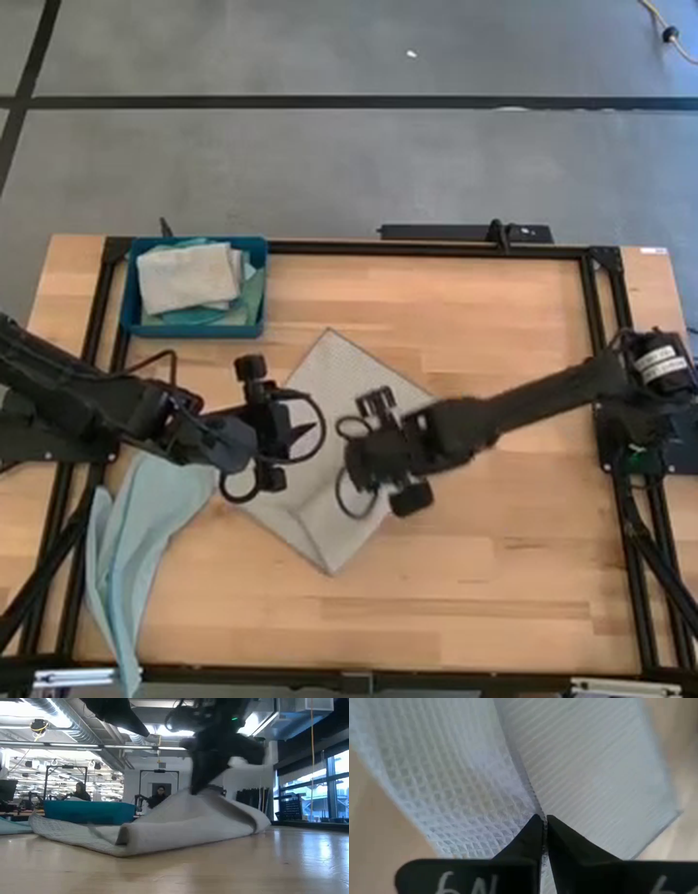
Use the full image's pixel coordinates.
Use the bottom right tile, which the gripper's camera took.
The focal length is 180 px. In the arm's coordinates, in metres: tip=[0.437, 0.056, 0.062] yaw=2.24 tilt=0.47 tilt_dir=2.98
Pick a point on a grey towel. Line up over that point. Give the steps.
Grey towel: pixel (531, 807)
Spot straight below the gripper: (512, 812)
Offset right in the image ≈ 0.021 m
Offset up in the image ≈ 0.004 m
Image right, in the arm's axes = (cos(yaw), sin(yaw)) = (cos(2.24), sin(2.24)) = (-0.620, 0.784)
Image up, in the arm's axes = (-sin(yaw), cos(yaw)) = (-0.784, -0.620)
Move = offset right × image right + offset up × image up = 0.021 × (-0.620, 0.784) + 0.004 × (-0.784, -0.620) = (-0.016, 0.014) m
New position = tip + move = (0.437, 0.056) + (-0.016, 0.014) = (0.421, 0.070) m
Distance to move = √((-0.016)² + 0.014²) = 0.021 m
Already lined up (within 0.02 m)? 0.021 ≥ 0.02, so no
